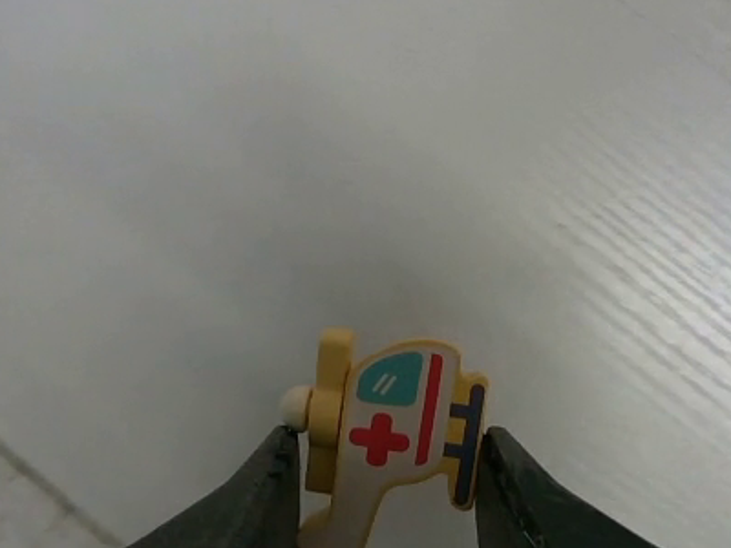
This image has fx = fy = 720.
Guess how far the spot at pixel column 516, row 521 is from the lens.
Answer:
9.1 centimeters.
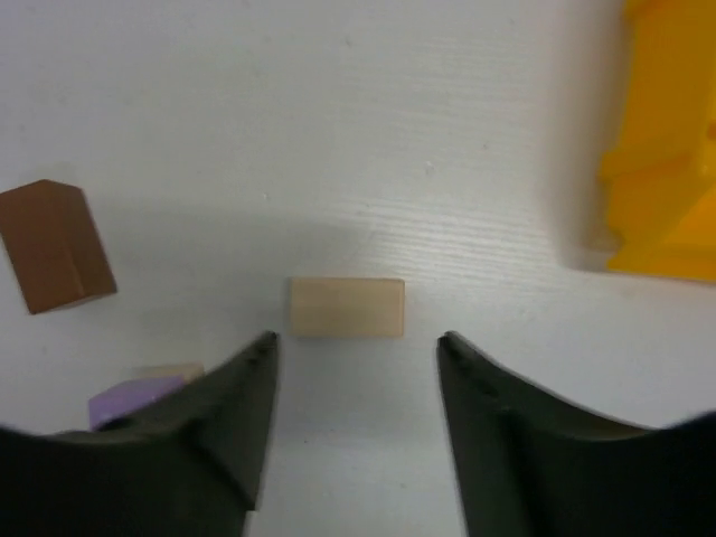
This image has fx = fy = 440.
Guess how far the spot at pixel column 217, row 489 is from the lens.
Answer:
8.4 centimeters.
